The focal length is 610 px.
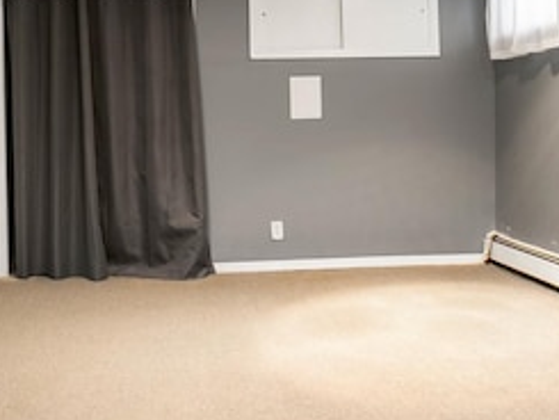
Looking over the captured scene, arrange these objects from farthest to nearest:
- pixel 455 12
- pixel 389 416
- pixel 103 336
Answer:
pixel 455 12, pixel 103 336, pixel 389 416

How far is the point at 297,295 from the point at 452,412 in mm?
1647

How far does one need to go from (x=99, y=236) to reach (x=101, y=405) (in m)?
1.98

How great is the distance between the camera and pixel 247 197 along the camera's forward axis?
14.8 ft

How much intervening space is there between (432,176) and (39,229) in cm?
290

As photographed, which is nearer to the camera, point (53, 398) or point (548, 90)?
point (53, 398)

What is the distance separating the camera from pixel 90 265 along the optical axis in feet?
13.7

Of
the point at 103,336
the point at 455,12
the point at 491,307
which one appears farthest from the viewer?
the point at 455,12

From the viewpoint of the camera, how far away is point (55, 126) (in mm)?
4098

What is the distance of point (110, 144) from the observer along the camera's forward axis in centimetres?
418

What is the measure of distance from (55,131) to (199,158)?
1.03 m

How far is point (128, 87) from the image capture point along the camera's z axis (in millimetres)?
4189

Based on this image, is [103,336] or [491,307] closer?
[103,336]

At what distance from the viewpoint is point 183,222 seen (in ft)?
14.1

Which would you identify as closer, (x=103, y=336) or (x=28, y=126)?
(x=103, y=336)

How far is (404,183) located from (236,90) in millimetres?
1435

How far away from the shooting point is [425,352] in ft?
9.89

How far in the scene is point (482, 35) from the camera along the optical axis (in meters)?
4.71

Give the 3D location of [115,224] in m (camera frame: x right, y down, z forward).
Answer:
(-1.18, 0.10, 4.25)

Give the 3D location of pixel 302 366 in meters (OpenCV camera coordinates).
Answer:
(0.08, 0.68, 2.81)

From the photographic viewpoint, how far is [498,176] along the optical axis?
4791mm

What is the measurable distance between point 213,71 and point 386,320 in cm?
212

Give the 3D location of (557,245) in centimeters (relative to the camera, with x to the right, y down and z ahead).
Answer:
(173, 20, 418)
